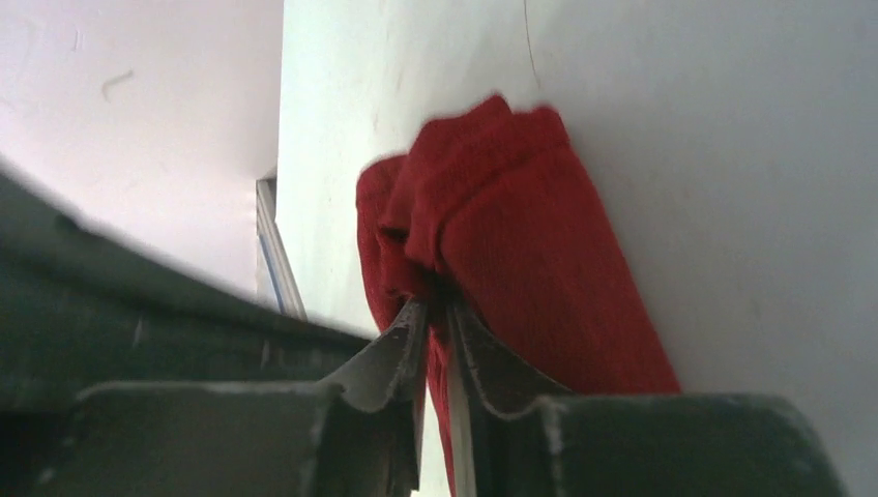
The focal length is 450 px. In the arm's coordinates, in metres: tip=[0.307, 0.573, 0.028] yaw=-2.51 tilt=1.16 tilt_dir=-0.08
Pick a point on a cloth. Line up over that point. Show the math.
Cloth: pixel (483, 220)
Going straight down, the gripper lands at: (466, 293)
Gap right in the picture ≈ 0.044 m
Gap up in the picture ≈ 0.035 m
Picture right, in the arm's axes = (cos(yaw), sin(yaw)) = (cos(-2.51), sin(-2.51)) = (-0.807, -0.590)
Picture up, in the arm's axes = (-sin(yaw), cos(yaw)) = (0.590, -0.807)
Move = gap right · picture right + gap up · picture up = 0.044 · (-0.807, -0.590) + 0.035 · (0.590, -0.807) = (-0.015, -0.054) m
Target = tip + move = (0.307, 0.573) + (-0.015, -0.054) = (0.292, 0.519) m
Distance to move = √((-0.015)² + (-0.054)²) = 0.056 m
Lined up before the move (within 0.02 m)? 0.056 ≥ 0.02, so no
